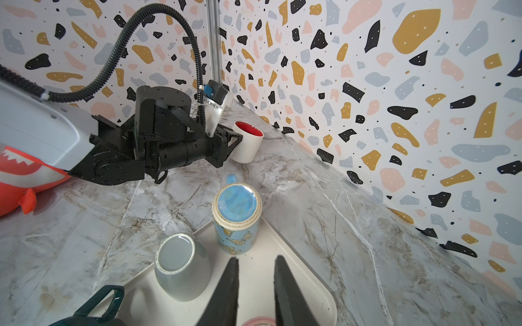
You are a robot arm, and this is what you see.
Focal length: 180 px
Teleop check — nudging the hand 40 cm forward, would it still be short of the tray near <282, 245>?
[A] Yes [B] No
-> B
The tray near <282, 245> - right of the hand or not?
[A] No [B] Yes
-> B
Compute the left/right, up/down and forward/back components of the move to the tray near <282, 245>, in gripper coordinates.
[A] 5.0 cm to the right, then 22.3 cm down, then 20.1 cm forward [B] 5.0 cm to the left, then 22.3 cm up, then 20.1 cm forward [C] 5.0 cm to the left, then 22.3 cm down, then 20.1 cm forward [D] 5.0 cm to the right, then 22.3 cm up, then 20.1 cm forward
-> A
